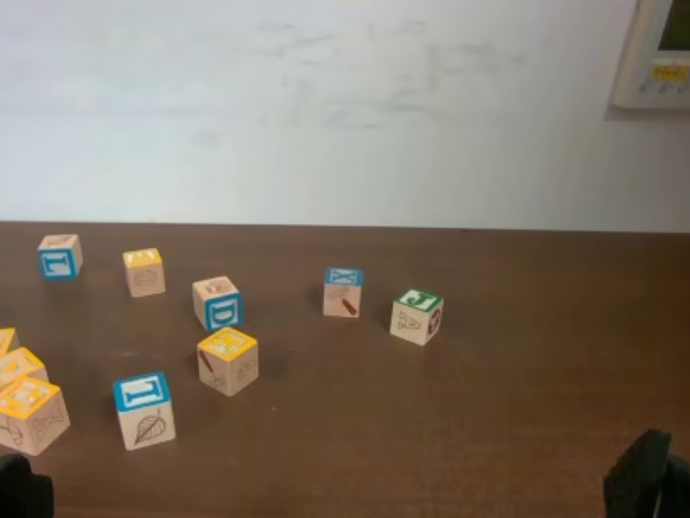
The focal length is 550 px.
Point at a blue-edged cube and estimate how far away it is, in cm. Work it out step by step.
Position in the image: (61, 247)
Edge pixels: (59, 235), (59, 279)
Apparent size = 279 − 235 = 44 px
Actual size ≈ 4.1 cm
Depth = focal length × actual size ÷ apparent size = 550 × 4.1 ÷ 44 = 51.2 cm
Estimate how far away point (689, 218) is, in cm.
62.5
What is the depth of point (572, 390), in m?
0.380
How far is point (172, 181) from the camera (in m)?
0.603
